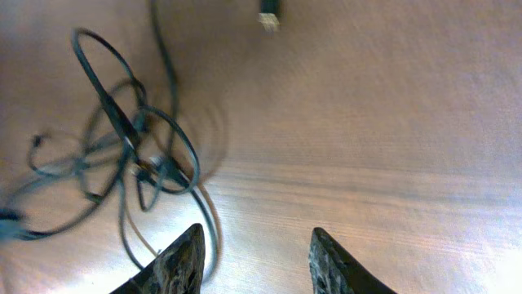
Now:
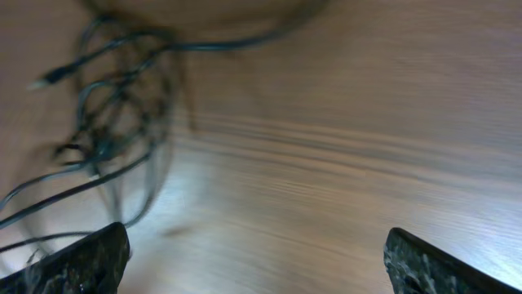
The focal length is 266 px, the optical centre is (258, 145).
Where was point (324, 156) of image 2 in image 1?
[312, 190]
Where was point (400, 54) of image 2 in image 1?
[365, 96]
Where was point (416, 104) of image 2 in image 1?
[385, 139]
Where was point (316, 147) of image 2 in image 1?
[304, 182]
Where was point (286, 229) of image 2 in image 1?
[288, 260]
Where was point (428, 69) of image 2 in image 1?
[390, 107]
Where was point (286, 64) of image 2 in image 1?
[271, 111]
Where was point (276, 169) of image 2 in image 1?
[272, 204]
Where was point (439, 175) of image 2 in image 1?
[416, 201]
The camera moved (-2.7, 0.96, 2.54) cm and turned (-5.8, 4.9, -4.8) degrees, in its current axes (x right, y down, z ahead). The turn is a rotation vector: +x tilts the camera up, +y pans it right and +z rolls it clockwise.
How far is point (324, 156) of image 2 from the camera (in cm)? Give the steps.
Match in image 1: (312, 190)
Lens distortion: small
Without the rotation = (312, 190) rotated by (5.8, -4.9, 4.8) degrees = (285, 166)
Disparity in x = 285 - 324 = -39 px
Pixels from centre = 285 - 258 = 27 px
Depth = (focal length · move right - pixels from centre · move ahead) / disparity = (266 · (-2.7) - 27 · 2.54) / (-39) = (-718.2 - 68.58) / (-39) = -786.78 / (-39) = 20.2 cm
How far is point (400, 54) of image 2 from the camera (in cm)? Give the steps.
Match in image 1: (365, 96)
Lens distortion: small
Without the rotation = (365, 96) rotated by (5.8, -4.9, 4.8) degrees = (346, 78)
Disparity in x = 346 - 400 = -54 px
Pixels from centre = 346 - 258 = 88 px
Depth = (focal length · move right - pixels from centre · move ahead) / disparity = (266 · (-2.7) - 88 · 2.54) / (-54) = (-718.2 - 223.52) / (-54) = -941.72 / (-54) = 17.4 cm
